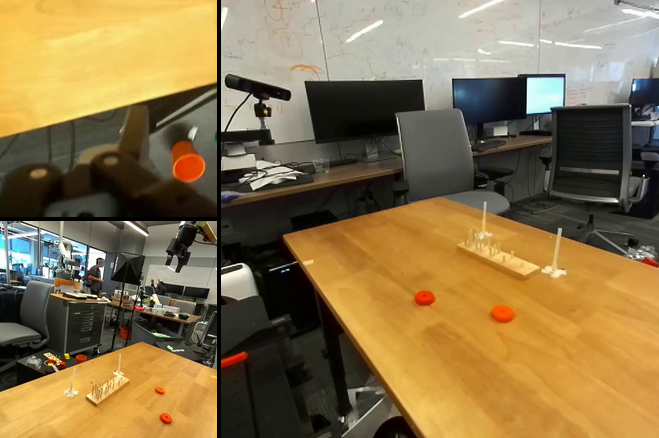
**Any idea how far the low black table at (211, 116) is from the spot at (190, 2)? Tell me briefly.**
Somewhere around 42.8 centimetres.

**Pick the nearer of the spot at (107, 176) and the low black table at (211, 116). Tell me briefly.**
The closer one is the spot at (107, 176).

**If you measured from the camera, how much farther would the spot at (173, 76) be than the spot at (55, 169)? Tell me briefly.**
About 56.9 centimetres further away.

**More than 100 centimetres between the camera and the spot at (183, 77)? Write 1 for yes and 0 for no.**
0

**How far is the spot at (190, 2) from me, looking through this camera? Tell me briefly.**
I'd say 62.7 centimetres.

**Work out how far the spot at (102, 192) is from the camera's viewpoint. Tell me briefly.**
Roughly 11.5 centimetres from the viewpoint.

